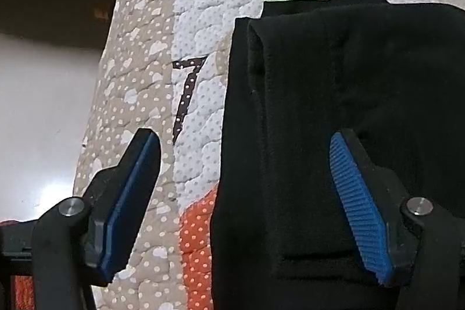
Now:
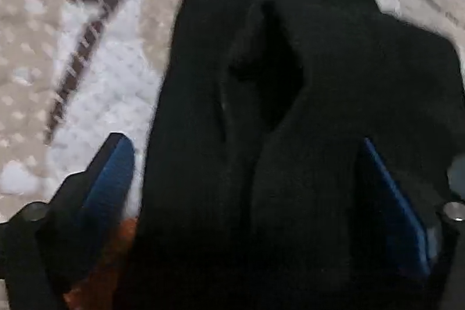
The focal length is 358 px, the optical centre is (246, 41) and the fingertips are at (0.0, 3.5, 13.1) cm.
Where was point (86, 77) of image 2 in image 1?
[191, 104]
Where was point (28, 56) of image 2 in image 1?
[157, 102]
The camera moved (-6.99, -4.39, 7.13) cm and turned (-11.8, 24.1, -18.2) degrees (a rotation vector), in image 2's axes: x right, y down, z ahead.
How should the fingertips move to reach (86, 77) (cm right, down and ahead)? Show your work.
Match in image 1: (191, 104)
Lens distortion: significant, but it mostly cancels in the depth
Corrected for the turn = (191, 104) rotated by (11.8, -24.1, 18.2) degrees = (10, -16)
Disparity in y = -16 - 77 = -93 px
Pixels from centre = -16 - 41 = -57 px
Depth = (focal length × move down - pixels from centre × move ahead) / disparity = (358 × (-4.39) - (-57) × 7.13) / (-93) = (-1571.62 - (-406.41)) / (-93) = -1165.21 / (-93) = 12.5 cm
Right of the camera ≈ -6.0 cm
Down from the camera ≈ 1.4 cm
From the fingertips = (right, down, depth) - fingertips = (-6.0, 1.4, 12.5) - (0.0, 3.5, 13.1) = (-6.0, -2.1, -0.6) cm
Would closing now pinch that exact spot? no
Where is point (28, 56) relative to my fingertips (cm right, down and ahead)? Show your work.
Match in image 1: (157, 102)
Lens distortion: significant, but it mostly cancels in the depth
Corrected for the turn = (157, 102) rotated by (11.8, -24.1, 18.2) degrees = (-37, -33)
Disparity in y = -33 - 56 = -89 px
Pixels from centre = -33 - 41 = -74 px
Depth = (focal length × move down - pixels from centre × move ahead) / disparity = (358 × (-4.39) - (-74) × 7.13) / (-89) = (-1571.62 - (-527.62)) / (-89) = -1044 / (-89) = 11.7 cm
Right of the camera ≈ -8.2 cm
Down from the camera ≈ 0.6 cm
From the fingertips = (right, down, depth) - fingertips = (-8.2, 0.6, 11.7) - (0.0, 3.5, 13.1) = (-8.2, -2.9, -1.4) cm
Would closing now pinch that exact spot? no
